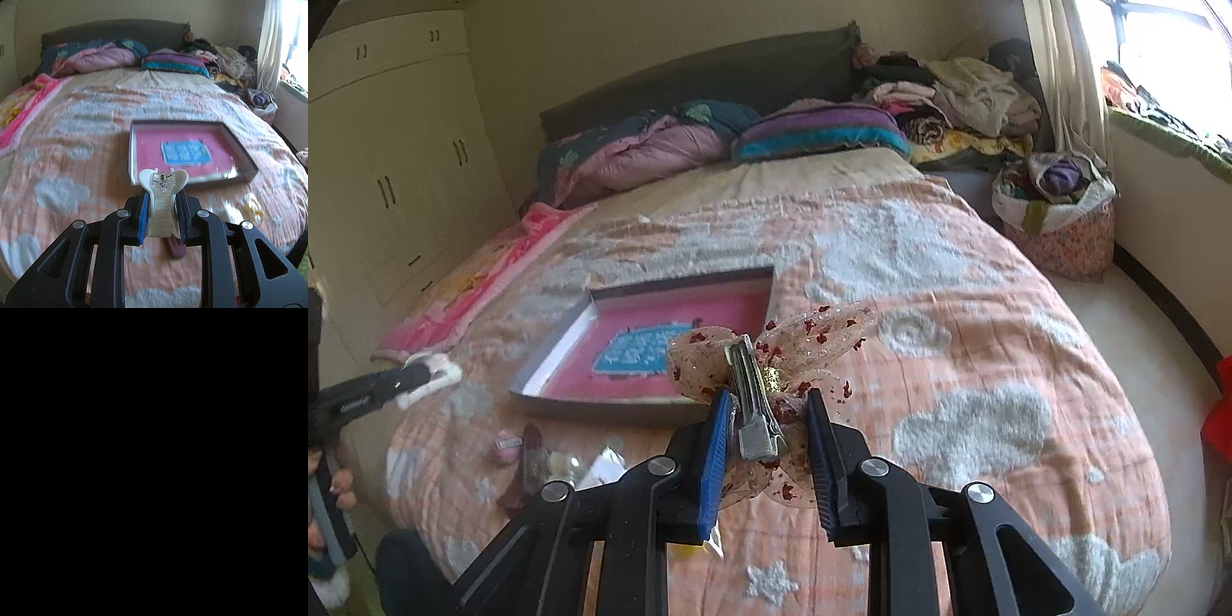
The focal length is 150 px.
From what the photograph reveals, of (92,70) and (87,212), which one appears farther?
(92,70)

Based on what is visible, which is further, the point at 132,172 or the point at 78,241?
the point at 132,172

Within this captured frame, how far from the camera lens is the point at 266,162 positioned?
36.2 centimetres

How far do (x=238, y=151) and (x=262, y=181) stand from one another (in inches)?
4.43

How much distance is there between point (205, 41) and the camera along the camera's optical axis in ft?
4.83

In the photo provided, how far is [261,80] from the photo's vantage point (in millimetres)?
1301

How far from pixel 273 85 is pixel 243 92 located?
48.0 cm

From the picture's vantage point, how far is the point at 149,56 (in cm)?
105.7

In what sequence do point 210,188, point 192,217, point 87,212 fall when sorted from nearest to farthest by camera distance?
point 192,217 < point 87,212 < point 210,188

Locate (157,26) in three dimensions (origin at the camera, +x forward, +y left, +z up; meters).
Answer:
(1.408, -0.026, 1.724)

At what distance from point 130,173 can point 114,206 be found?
0.07m

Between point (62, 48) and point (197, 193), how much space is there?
1444mm

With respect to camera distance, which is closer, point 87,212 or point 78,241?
point 78,241

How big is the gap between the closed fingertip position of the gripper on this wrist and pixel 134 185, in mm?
129

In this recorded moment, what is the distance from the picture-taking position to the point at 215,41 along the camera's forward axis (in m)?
1.60

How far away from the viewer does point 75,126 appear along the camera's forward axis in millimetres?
429

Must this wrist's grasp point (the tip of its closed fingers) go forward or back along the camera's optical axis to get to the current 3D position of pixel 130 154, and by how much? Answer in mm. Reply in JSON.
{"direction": "forward", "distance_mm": 179}

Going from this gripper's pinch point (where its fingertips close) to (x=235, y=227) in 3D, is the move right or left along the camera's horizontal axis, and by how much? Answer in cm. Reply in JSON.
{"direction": "right", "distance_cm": 3.9}

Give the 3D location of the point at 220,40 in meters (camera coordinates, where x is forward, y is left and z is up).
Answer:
(1.576, -0.999, 1.771)

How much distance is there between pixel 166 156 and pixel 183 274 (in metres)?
0.27

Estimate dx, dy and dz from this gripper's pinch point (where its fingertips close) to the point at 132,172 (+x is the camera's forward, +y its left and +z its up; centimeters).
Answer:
(17.3, 5.2, -0.7)

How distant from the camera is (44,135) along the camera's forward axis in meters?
0.39

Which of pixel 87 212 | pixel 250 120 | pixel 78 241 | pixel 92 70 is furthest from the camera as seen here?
pixel 92 70

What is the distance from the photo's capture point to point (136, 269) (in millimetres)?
178

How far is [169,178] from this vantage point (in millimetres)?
115

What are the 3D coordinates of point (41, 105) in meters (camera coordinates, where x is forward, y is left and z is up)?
(0.550, 0.574, 0.240)

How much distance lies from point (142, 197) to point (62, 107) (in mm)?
628
